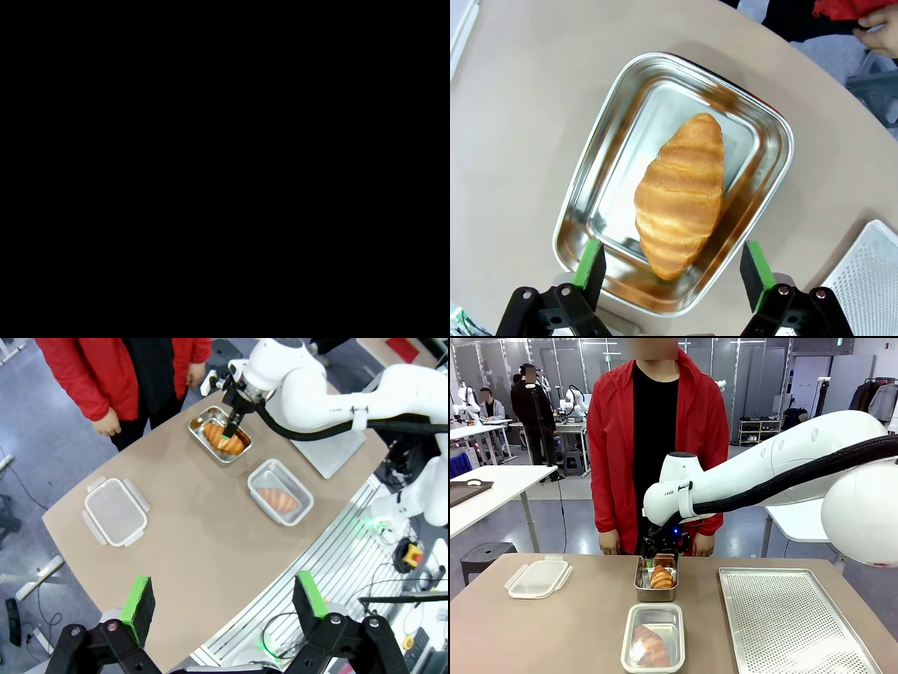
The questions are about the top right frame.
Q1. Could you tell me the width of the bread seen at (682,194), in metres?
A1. About 0.066 metres.

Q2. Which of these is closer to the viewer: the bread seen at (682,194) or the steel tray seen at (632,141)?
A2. The bread.

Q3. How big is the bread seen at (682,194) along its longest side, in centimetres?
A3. About 12.1 centimetres.

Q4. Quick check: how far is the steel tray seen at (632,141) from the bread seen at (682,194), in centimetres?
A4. About 6.7 centimetres.

